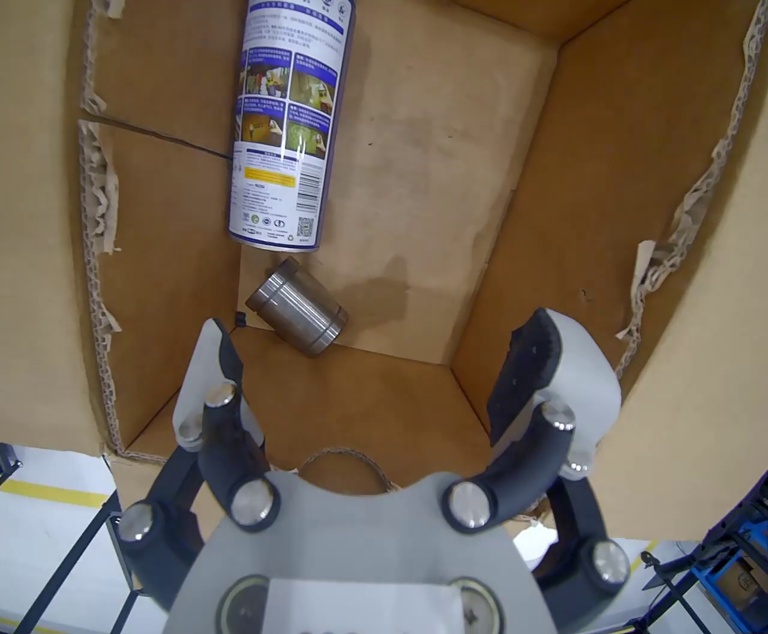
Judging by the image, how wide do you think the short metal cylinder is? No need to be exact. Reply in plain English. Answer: 7 cm
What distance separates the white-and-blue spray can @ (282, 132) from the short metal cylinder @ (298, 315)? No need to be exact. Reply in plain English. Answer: approx 12 cm
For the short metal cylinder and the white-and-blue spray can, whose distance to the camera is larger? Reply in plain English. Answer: The short metal cylinder lies farther out.
